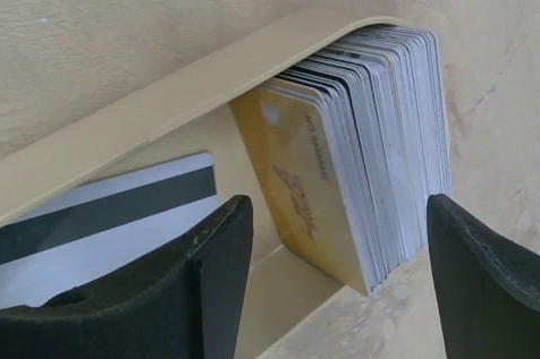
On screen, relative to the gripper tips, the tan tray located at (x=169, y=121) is higher.
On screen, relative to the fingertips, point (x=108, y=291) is lower.
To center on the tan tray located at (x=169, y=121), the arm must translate left.
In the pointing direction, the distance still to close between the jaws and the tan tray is 8 mm.
